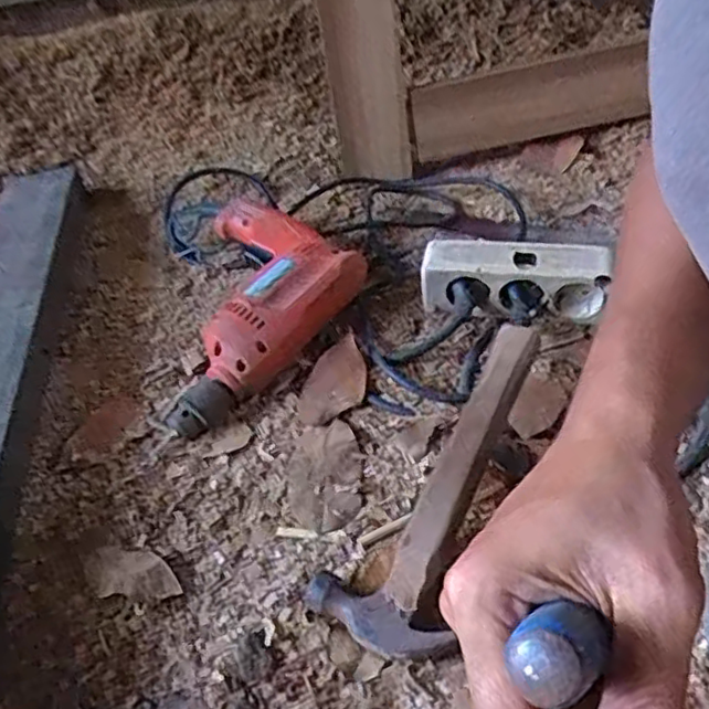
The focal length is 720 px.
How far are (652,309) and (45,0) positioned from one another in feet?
2.767

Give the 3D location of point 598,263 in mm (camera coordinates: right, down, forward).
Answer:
(194, -73, 571)

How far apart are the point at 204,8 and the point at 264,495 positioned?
2.073ft

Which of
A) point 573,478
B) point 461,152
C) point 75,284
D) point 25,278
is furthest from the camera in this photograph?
point 461,152

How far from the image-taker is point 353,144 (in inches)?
30.57

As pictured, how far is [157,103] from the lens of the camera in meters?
0.834

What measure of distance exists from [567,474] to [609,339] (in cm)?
8.2

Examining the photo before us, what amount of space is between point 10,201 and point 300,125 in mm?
329

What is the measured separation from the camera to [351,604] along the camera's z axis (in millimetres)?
430

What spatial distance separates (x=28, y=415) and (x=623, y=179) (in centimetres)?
61.5

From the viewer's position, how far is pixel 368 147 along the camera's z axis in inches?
31.12

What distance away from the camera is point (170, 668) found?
1.406 feet

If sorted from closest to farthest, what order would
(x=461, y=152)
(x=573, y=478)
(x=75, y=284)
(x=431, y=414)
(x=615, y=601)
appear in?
1. (x=615, y=601)
2. (x=573, y=478)
3. (x=431, y=414)
4. (x=75, y=284)
5. (x=461, y=152)

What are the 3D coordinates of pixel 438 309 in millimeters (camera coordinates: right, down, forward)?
(73, -39, 619)

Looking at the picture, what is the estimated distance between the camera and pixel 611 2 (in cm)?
85.6

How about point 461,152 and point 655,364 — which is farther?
point 461,152

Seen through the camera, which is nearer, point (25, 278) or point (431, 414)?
point (431, 414)

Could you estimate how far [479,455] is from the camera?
479mm

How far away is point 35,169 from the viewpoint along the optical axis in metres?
0.824

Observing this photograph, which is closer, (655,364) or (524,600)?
(524,600)

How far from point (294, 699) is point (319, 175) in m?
0.555

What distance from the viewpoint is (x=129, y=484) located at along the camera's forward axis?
521mm

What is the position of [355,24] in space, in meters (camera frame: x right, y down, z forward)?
(0.001, -0.315, 0.685)
